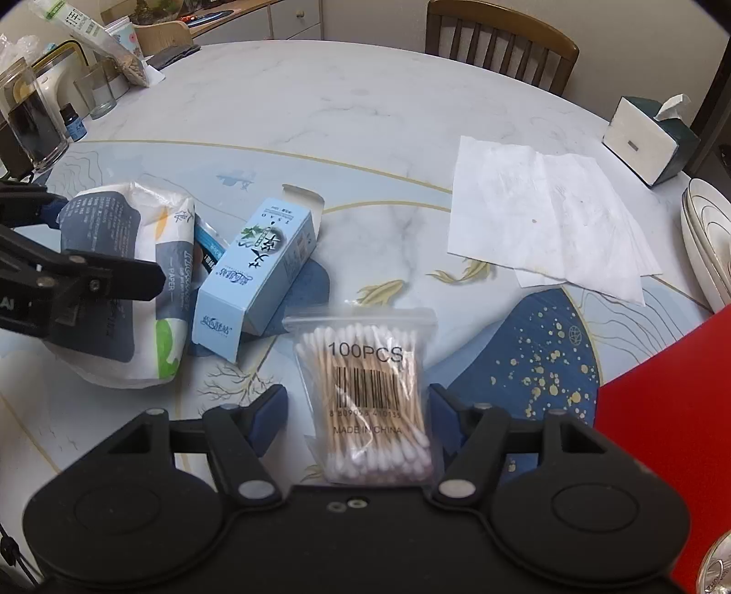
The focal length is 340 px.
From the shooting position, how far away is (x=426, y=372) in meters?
0.168

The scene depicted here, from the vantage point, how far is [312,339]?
6.18 inches

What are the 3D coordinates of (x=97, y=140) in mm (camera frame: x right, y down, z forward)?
(-337, -226, 301)

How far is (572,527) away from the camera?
0.131ft

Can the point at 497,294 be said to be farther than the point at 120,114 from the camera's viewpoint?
No

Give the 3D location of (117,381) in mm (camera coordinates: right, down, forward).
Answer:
(-107, 30, 123)

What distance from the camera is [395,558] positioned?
4.1 centimetres

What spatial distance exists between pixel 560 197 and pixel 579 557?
0.269m

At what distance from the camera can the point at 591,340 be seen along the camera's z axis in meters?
0.174

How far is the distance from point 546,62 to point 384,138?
835 mm

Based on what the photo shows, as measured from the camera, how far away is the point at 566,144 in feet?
0.891

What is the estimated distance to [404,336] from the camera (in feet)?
0.519

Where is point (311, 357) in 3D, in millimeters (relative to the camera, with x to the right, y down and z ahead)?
(-21, 20, 155)

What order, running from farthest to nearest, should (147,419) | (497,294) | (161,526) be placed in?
(497,294), (147,419), (161,526)

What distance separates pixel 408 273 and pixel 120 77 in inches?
21.59

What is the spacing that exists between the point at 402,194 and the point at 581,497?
8.46 inches

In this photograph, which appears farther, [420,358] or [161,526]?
[420,358]

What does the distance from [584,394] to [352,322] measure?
139 millimetres

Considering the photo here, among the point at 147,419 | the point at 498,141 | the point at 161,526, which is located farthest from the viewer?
the point at 498,141

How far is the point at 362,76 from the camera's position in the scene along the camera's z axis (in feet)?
1.061

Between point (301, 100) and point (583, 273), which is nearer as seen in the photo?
point (583, 273)

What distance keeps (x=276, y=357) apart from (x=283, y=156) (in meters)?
0.168

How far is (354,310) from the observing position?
18.1 cm
